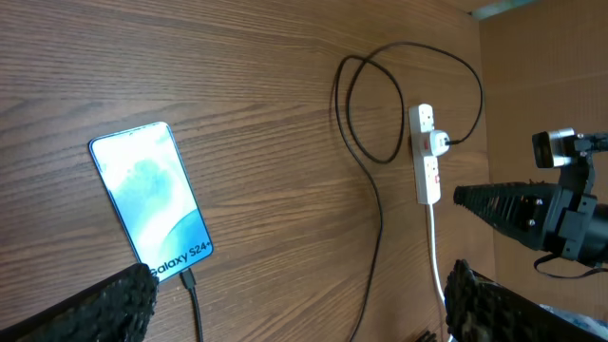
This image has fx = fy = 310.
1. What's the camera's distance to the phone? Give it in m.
I'd say 0.31m.
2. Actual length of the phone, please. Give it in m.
Roughly 0.16m at its longest.
